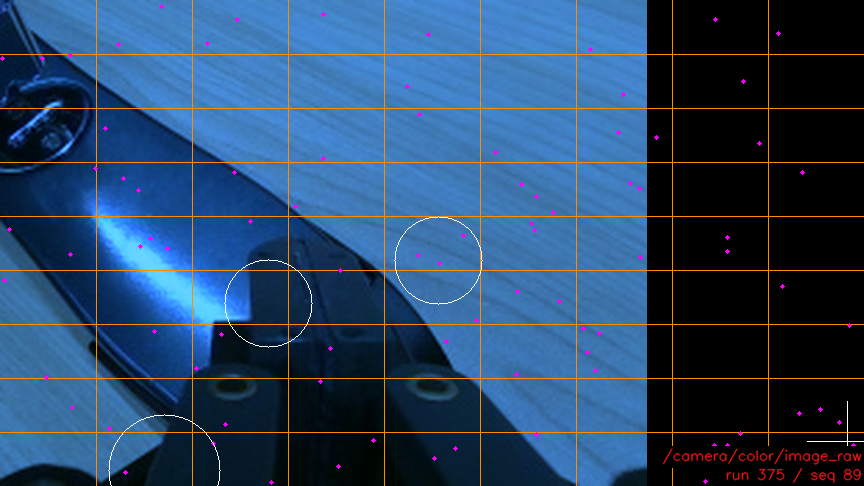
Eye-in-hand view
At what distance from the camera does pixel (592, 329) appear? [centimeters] 13.3
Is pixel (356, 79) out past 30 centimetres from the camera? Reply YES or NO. NO
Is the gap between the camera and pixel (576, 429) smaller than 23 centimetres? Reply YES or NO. YES
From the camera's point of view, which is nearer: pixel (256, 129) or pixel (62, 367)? pixel (62, 367)
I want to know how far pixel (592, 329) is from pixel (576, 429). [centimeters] 2.2
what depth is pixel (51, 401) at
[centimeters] 12.0
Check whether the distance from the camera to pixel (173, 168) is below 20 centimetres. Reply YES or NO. YES
